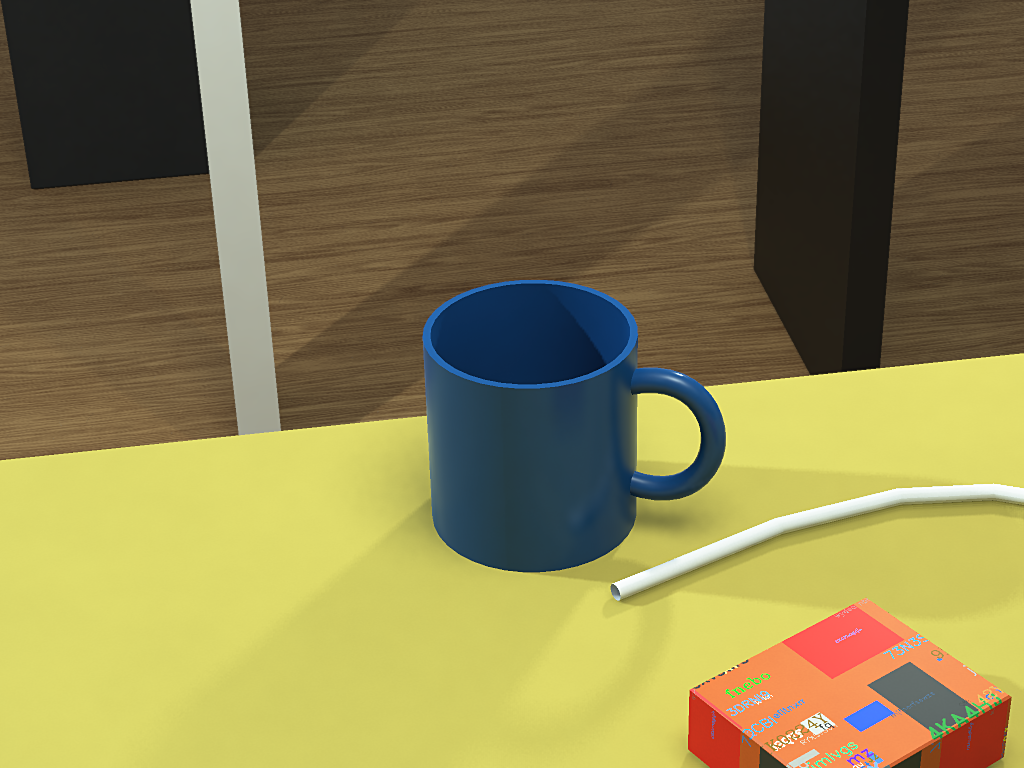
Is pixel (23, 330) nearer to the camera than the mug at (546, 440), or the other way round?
The mug at (546, 440).

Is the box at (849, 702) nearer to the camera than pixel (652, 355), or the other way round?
The box at (849, 702).

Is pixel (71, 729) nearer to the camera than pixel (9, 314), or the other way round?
Pixel (71, 729).

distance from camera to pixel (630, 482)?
About 0.833 meters.

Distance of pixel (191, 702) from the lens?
About 0.763 meters.

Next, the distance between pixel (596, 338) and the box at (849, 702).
About 0.205 meters.

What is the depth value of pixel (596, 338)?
About 0.850 meters.

